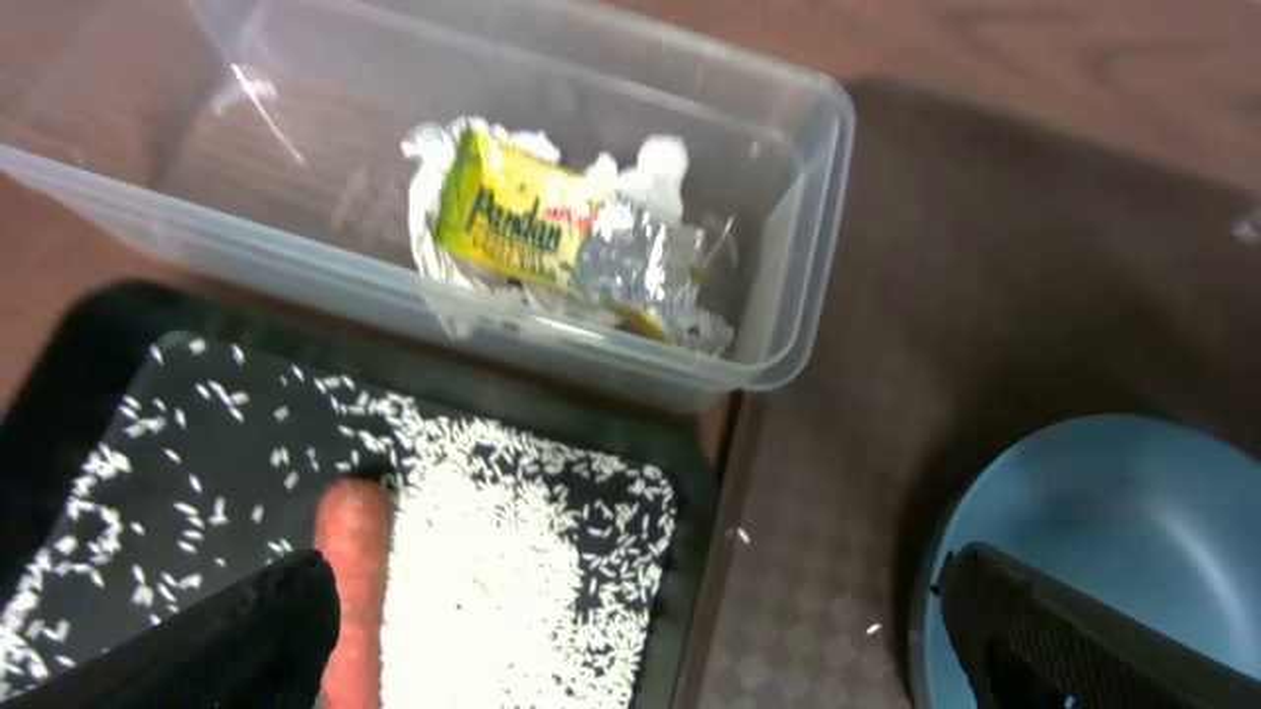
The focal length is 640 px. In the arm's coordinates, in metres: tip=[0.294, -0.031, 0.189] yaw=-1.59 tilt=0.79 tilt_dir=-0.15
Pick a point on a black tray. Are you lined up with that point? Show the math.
Black tray: pixel (125, 318)
Where the gripper would land if lowered vertically: (574, 575)
Gap right in the picture ≈ -0.193 m
Gap up in the picture ≈ 0.101 m
Picture right, in the arm's axes = (cos(yaw), sin(yaw)) = (cos(-1.59), sin(-1.59)) = (-0.019, -1.000)
Picture up, in the arm's axes = (-sin(yaw), cos(yaw)) = (1.000, -0.019)
Move = gap right × picture right + gap up × picture up = -0.193 × (-0.019, -1.000) + 0.101 × (1.000, -0.019) = (0.105, 0.191) m
Goal = tip + move = (0.294, -0.031) + (0.105, 0.191) = (0.399, 0.160) m
Length of the move = √(0.105² + 0.191²) = 0.218 m
Lined up (within 0.02 m)? 0.218 ≥ 0.02, so no
